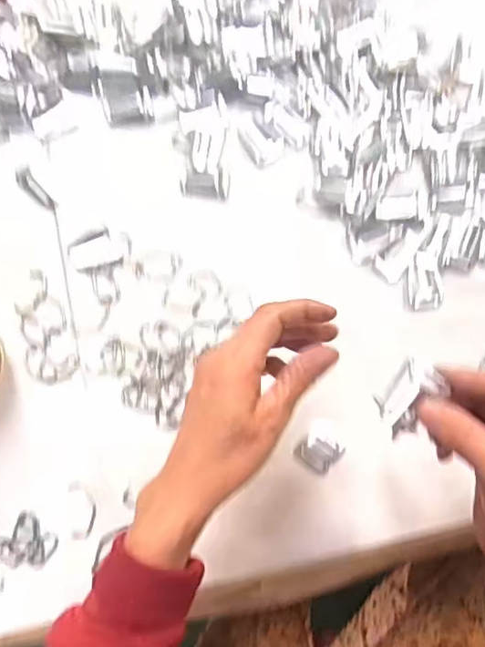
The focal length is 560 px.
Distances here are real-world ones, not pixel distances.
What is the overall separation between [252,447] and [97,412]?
200mm

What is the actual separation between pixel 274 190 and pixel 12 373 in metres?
0.262

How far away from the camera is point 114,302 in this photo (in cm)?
49.4

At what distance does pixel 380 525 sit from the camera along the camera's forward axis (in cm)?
40.1

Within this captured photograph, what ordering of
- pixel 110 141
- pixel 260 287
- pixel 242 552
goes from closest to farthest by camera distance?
pixel 242 552 < pixel 260 287 < pixel 110 141

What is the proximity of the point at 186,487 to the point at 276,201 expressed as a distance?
284mm

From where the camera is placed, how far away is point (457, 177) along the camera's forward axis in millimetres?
495

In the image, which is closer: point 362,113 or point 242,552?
point 242,552

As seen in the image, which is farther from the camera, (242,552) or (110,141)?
(110,141)

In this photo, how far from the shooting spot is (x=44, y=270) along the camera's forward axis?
50.8 centimetres

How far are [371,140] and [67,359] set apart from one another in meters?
0.310

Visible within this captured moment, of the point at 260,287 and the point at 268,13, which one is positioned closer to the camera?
the point at 260,287

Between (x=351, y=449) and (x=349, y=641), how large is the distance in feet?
1.638

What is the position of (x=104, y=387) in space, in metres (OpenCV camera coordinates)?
(-0.106, 0.059, 0.469)

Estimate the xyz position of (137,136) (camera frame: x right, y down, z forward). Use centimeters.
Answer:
(-8.2, -14.7, 54.1)

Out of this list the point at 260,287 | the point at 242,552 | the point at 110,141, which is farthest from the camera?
the point at 110,141

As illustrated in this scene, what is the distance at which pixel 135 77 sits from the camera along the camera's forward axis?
21.65 inches

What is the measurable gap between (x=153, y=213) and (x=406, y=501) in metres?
0.317

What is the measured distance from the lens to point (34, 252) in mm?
513

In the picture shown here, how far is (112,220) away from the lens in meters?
0.516

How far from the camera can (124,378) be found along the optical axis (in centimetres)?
47.1

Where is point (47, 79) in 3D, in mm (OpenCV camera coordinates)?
(-154, -190, 557)

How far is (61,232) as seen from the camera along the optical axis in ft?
1.695
